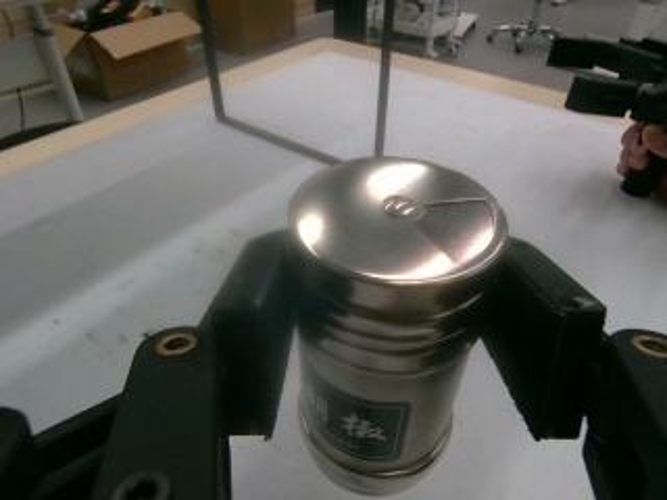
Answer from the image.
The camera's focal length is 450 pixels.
The camera is separated from the steel canister at 390,313 by 2.7 in.
Between point 53,71 and point 367,478, the one that lies farther from the camera is point 53,71.
In camera coordinates, point 319,453 has a depth of 3.9 in.
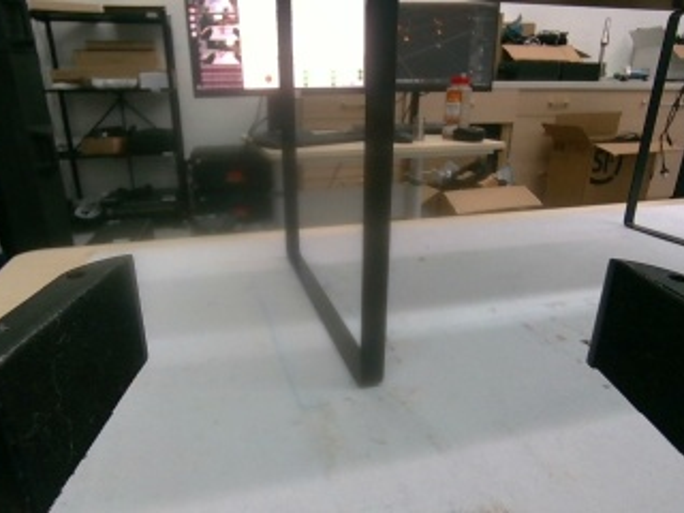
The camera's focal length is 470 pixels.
The camera is separated from the black stand at 368,214 by 7.7 in.
Between point 16,24 and point 330,127, the one that lies farther from the camera is point 330,127.
In camera coordinates, point 129,56 has a depth of 100.3 in.
